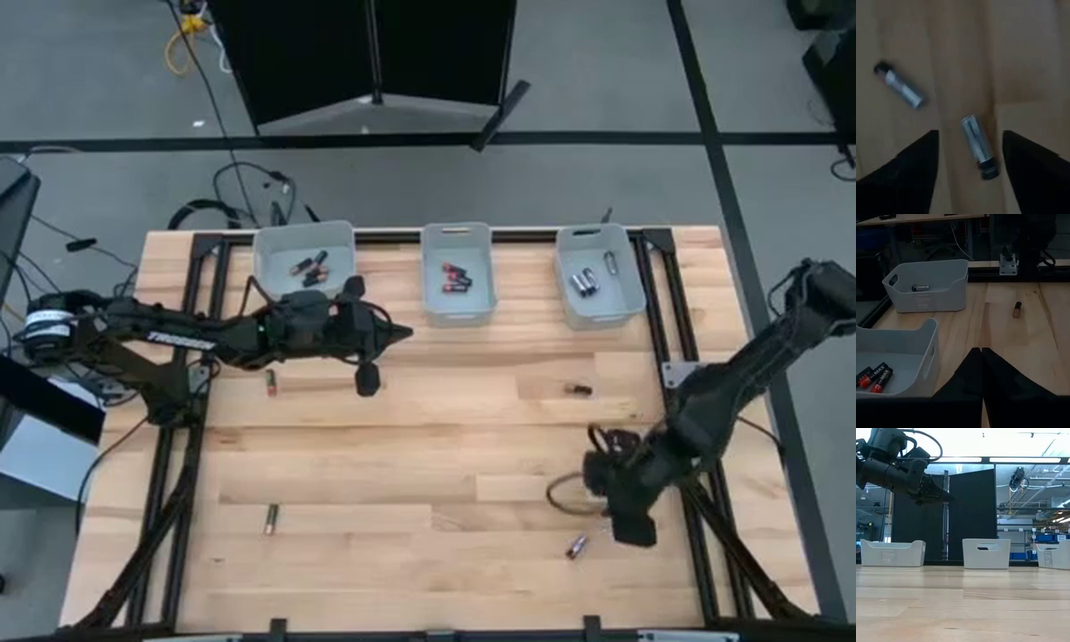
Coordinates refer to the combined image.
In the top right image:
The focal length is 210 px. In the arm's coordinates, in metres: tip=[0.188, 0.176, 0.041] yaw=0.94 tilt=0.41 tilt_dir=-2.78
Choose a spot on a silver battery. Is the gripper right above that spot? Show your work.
Silver battery: at (977, 146)
Going straight down, the gripper lands at: (987, 119)
Error right in the image ≈ -0.004 m
Error up in the image ≈ -0.018 m
Image right, in the arm's axes = (cos(yaw), sin(yaw)) = (cos(0.94), sin(0.94)) = (0.590, 0.808)
Image up, in the arm's axes = (-sin(yaw), cos(yaw)) = (-0.808, 0.590)
Move = error right × image right + error up × image up = -0.004 × (0.590, 0.808) + (-0.018) × (-0.808, 0.590) = (0.012, -0.014) m
New position = tip + move = (0.188, 0.176) + (0.012, -0.014) = (0.200, 0.162) m
Length of the move = √(0.012² + (-0.014)²) = 0.018 m
Lined up (within 0.02 m)? 0.018 < 0.02, so yes
